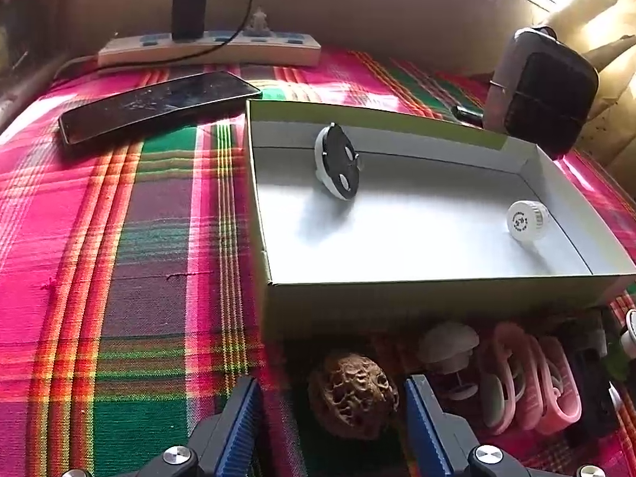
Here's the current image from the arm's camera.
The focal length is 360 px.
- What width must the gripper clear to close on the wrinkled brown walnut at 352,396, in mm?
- approximately 30 millimetres
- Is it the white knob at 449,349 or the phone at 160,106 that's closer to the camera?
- the white knob
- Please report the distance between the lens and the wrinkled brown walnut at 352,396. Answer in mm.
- approximately 111 millimetres
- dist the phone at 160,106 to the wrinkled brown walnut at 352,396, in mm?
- approximately 245 millimetres
